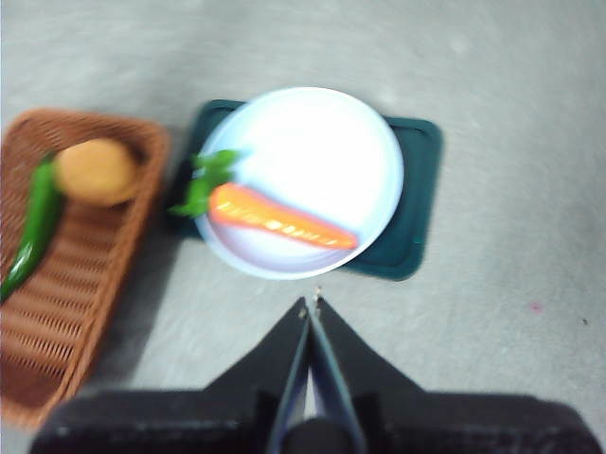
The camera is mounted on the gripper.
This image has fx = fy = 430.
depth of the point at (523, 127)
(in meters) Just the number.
0.398

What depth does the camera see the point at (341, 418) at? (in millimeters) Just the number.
82

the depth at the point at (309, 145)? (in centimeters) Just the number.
42.7

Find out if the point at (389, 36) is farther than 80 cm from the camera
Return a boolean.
false

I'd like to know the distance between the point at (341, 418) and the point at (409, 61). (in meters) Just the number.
0.430

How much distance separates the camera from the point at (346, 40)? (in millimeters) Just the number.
469

